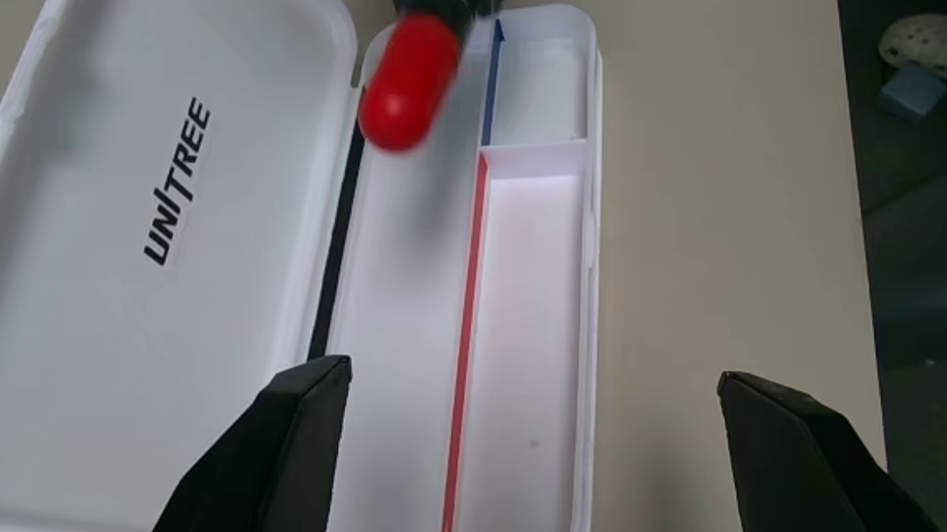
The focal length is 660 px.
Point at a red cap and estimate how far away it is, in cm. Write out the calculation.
Pixel: (418, 65)
Opposite edges: (379, 69), (442, 98)
Size in pixels = √((442 - 379)² + (98 - 69)²) = 69 px
True size ≈ 1.5 cm
Depth = focal length × true size / size in pixels = 660 × 1.5 / 69 = 14.3 cm
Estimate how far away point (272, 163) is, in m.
0.210
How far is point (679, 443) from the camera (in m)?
0.180
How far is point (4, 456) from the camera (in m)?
0.138
